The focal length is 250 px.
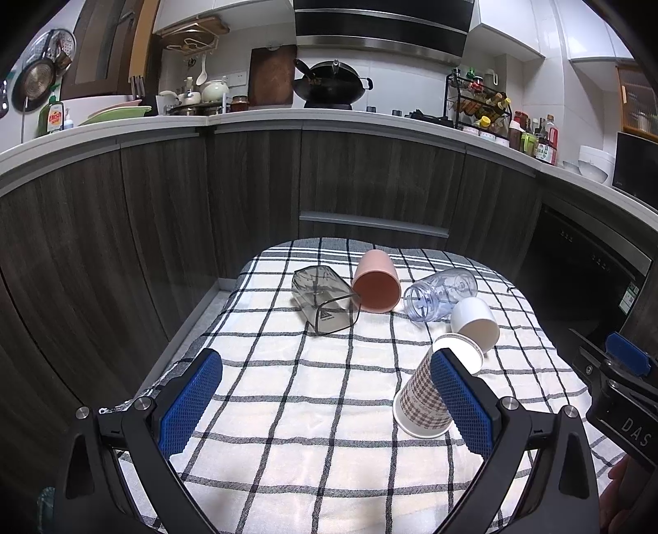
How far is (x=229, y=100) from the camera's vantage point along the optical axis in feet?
3.457

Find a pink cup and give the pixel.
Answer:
(376, 283)

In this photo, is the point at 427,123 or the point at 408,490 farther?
the point at 427,123

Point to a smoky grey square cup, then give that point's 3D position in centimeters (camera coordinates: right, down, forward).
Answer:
(325,298), at (-0.1, 2.3, 31.4)

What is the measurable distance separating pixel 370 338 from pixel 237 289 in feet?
0.762

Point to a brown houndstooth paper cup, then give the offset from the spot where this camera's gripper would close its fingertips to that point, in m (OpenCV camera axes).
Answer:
[426, 400], offset (0.089, 0.073, 0.064)

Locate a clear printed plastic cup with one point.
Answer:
(442, 293)

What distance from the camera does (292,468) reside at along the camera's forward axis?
0.178 metres

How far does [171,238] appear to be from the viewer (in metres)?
0.734

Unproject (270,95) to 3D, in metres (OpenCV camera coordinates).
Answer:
(-0.312, -1.044, 1.129)

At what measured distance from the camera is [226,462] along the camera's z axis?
6.82 inches

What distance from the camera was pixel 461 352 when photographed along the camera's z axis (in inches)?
7.65

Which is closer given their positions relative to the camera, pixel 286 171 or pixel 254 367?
pixel 254 367

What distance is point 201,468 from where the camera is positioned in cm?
16.1

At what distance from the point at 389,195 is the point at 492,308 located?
1.963 ft

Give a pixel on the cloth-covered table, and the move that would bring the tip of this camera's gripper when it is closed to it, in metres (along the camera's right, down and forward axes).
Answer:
(287, 410), offset (-0.039, 0.100, 0.102)

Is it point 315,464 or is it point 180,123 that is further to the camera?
point 180,123

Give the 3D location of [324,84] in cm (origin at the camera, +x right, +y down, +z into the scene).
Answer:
(-0.7, -79.1, 80.5)

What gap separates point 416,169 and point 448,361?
34.49 inches

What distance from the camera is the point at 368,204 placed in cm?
90.2

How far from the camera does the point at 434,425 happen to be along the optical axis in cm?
19.9

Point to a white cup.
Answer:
[475,323]

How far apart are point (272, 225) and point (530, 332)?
0.923 m
